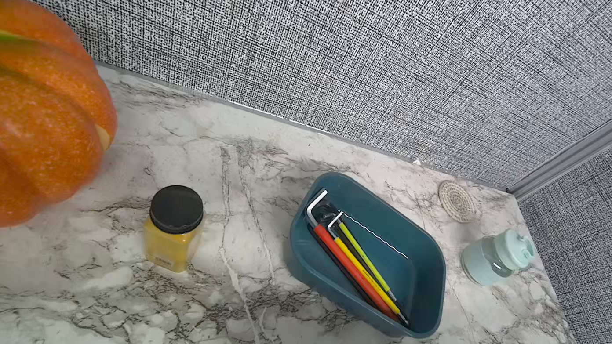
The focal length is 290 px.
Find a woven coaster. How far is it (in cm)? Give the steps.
Position in the image: (458, 200)
Endpoints: (439, 184), (474, 219)
Apparent size = sqrt((474 - 439)^2 + (219 - 184)^2) = 49 px
True size: about 10.8 cm
Distance from the camera = focal length * true size / apparent size = 290 * 10.8 / 49 = 63.9 cm
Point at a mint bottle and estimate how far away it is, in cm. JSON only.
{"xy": [493, 258], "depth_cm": 53.1}
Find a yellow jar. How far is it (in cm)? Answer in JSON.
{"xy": [174, 230], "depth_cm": 26.3}
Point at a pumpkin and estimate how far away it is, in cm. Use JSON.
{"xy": [6, 112], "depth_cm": 21.8}
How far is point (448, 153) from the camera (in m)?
0.703
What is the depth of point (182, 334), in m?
0.311
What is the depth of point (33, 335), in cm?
25.9
